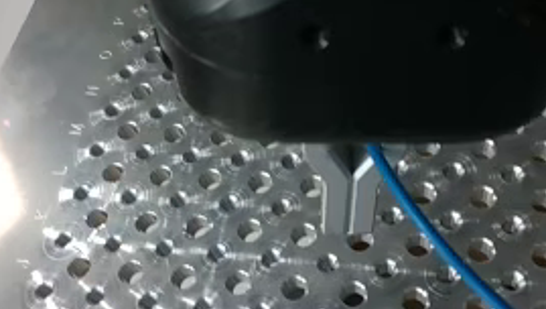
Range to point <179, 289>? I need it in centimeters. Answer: Approx. 21.5 cm
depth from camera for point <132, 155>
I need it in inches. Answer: Approx. 9.8 in
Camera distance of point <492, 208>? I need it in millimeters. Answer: Approx. 209 mm
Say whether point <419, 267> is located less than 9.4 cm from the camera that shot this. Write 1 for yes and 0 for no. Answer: 0
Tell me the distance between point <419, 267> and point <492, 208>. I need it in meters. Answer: Approx. 0.033 m
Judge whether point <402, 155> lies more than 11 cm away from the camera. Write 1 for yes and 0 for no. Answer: 1
